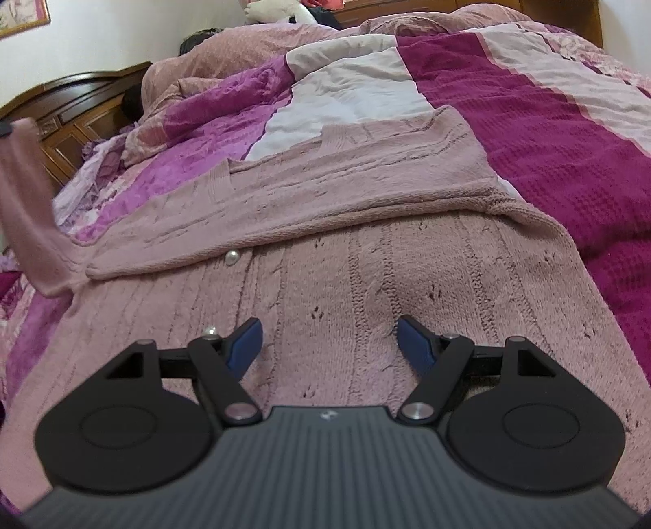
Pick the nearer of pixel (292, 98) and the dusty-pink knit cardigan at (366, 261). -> It's the dusty-pink knit cardigan at (366, 261).
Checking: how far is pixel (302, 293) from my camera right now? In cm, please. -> The depth is 17.8 centimetres.
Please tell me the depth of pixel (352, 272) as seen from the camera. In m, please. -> Around 0.175 metres.
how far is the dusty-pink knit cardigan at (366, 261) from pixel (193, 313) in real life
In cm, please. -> Estimated: 12.5 centimetres.
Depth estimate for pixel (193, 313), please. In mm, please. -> I'd estimate 194 millimetres.
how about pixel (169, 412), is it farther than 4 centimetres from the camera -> Yes
